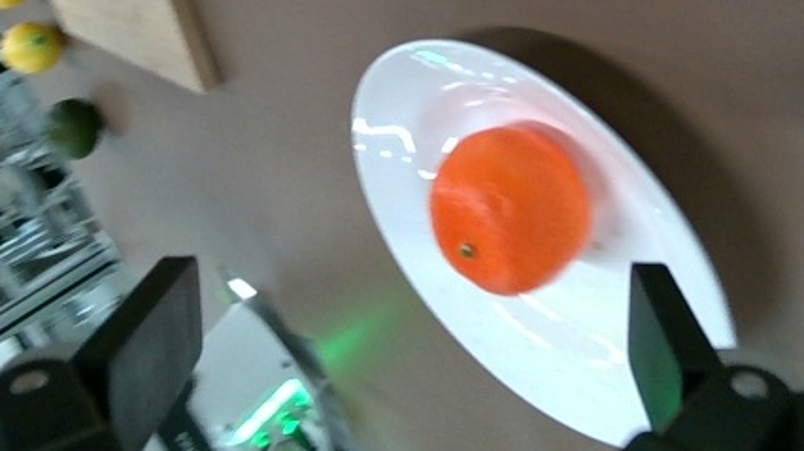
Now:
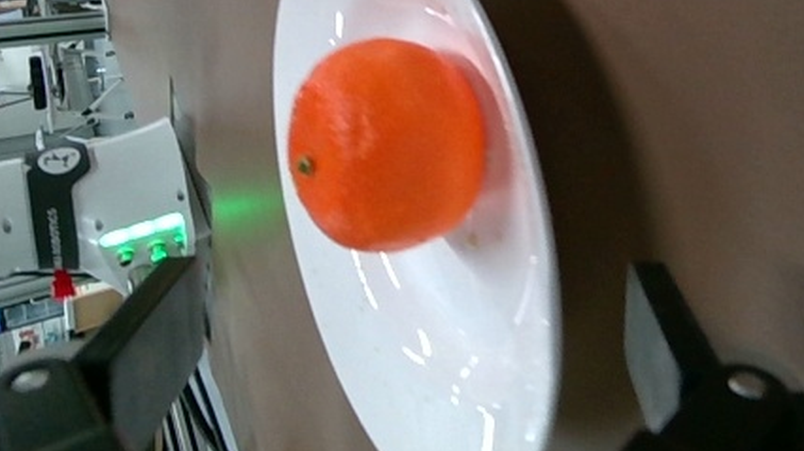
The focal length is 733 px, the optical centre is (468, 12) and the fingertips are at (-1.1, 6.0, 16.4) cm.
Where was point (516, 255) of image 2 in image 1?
[640, 236]
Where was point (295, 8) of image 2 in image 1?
[371, 147]
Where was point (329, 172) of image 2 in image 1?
[490, 245]
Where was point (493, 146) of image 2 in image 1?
[584, 171]
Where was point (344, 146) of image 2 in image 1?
[492, 221]
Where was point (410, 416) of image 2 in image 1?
[615, 401]
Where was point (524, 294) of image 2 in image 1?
[659, 261]
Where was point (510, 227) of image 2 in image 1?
[625, 221]
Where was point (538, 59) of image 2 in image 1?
[598, 94]
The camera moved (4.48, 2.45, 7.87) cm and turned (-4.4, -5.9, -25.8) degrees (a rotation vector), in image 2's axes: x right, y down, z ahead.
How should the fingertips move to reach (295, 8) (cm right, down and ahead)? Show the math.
Same point in image 1: (371, 147)
Lens distortion: small
Without the rotation = (371, 147) rotated by (4.4, 5.9, 25.8) degrees = (409, 52)
Disparity in x = 409 - 295 = 114 px
Pixels from centre = 409 - 468 = -59 px
Depth = (focal length * move right - pixels from centre * move ahead) / disparity = (733 * 4.48 - (-59) * 7.87) / 114 = (3283.84 - (-464.33)) / 114 = 3748.17 / 114 = 32.9 cm
Right of the camera = (x - centre x) * depth / focal length = (295 - 468) * 32.9 / 733 = -7.8 cm
Down from the camera = (y - centre y) * depth / focal length = (8 - 12) * 32.9 / 733 = -0.2 cm
Offset = (right, down, depth) - fingertips = (-7.8, -0.2, 32.9) - (-1.1, 6.0, 16.4) = (-6.7, -6.2, 16.5) cm
Is that point where the fingertips would close? no
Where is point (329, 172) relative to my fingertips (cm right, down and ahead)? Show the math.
Same point in image 1: (490, 245)
Lens distortion: small
Without the rotation = (490, 245) rotated by (4.4, 5.9, 25.8) degrees = (473, 190)
Disparity in x = 473 - 329 = 144 px
Pixels from centre = 473 - 468 = 5 px
Depth = (focal length * move right - pixels from centre * move ahead) / disparity = (733 * 4.48 - 5 * 7.87) / 144 = (3283.84 - 39.35) / 144 = 3244.49 / 144 = 22.5 cm
Right of the camera = (x - centre x) * depth / focal length = (329 - 468) * 22.5 / 733 = -4.3 cm
Down from the camera = (y - centre y) * depth / focal length = (172 - 12) * 22.5 / 733 = 4.9 cm
Offset = (right, down, depth) - fingertips = (-4.3, 4.9, 22.5) - (-1.1, 6.0, 16.4) = (-3.2, -1.1, 6.1) cm
Is that point where the fingertips would close? no
